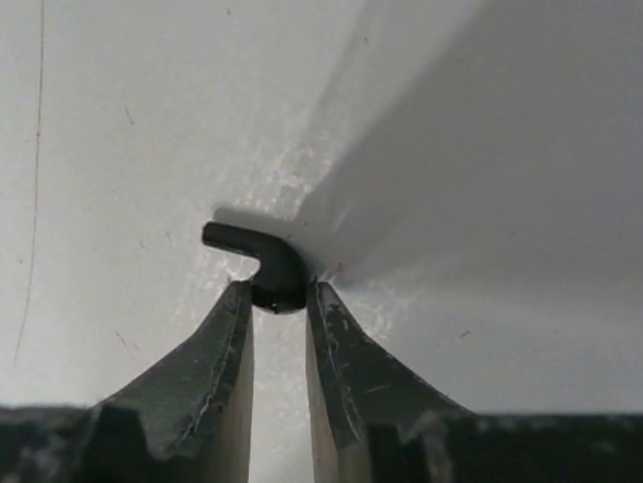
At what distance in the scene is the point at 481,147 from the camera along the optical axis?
11.6 centimetres

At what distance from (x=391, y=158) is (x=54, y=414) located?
0.325ft

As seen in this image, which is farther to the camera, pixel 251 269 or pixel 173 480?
pixel 251 269

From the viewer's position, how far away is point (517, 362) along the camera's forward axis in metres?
0.141

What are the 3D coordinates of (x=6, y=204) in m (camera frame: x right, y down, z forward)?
(-0.101, -0.012, 0.201)

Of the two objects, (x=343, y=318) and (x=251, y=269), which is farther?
(x=251, y=269)

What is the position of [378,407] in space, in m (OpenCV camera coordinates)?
(0.007, 0.020, 0.078)

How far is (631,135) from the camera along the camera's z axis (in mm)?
103

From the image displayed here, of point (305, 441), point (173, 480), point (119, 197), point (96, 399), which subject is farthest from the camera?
point (96, 399)

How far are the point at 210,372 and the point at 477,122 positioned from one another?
0.206ft

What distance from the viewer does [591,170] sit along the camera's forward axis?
110 mm

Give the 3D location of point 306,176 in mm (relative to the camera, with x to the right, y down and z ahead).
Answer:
(-3, -14, 138)

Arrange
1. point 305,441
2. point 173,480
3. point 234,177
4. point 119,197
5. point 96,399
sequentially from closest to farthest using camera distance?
point 173,480, point 234,177, point 119,197, point 305,441, point 96,399

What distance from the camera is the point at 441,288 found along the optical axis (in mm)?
139

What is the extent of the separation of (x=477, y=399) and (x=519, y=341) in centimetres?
2.3

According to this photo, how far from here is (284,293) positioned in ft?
0.498

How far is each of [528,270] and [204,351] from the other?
0.214 feet

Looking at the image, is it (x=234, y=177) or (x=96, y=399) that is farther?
(x=96, y=399)

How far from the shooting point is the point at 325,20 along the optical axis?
115mm

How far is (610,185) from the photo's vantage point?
0.110m

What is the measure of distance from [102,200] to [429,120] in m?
0.100

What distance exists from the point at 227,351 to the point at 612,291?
72mm

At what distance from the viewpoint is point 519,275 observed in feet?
0.420
